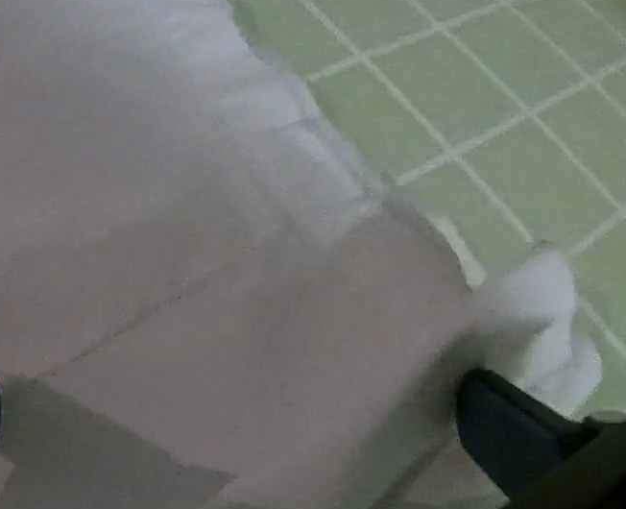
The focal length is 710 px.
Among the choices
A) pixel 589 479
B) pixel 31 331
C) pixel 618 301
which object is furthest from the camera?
pixel 618 301

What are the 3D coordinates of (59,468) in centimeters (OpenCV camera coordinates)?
(-5.5, 4.8, 14.5)

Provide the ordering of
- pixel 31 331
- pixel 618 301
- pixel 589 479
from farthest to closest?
pixel 618 301, pixel 31 331, pixel 589 479

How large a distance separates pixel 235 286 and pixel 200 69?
0.071 meters

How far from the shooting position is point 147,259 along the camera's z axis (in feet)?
0.556

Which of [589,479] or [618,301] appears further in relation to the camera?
[618,301]

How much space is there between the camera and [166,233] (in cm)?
17.3

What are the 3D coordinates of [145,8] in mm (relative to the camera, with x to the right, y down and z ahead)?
(-52, -78, 211)

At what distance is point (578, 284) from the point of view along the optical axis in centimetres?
20.8

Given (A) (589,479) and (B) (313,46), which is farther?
(B) (313,46)

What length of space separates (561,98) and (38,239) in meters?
0.187

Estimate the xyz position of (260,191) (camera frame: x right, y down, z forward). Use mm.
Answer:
(-14, -16, 185)

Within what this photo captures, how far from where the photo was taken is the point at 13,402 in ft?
0.489

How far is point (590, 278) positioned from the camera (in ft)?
0.689

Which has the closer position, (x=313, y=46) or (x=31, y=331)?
(x=31, y=331)

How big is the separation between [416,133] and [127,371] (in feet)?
0.404

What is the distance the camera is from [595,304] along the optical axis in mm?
205

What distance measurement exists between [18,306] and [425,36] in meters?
0.175

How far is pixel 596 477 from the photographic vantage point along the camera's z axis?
0.253ft

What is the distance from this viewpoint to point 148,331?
0.162 m

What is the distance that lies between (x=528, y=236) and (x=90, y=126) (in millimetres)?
134

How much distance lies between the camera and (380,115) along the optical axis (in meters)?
0.230

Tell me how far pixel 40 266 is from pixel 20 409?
0.036 meters
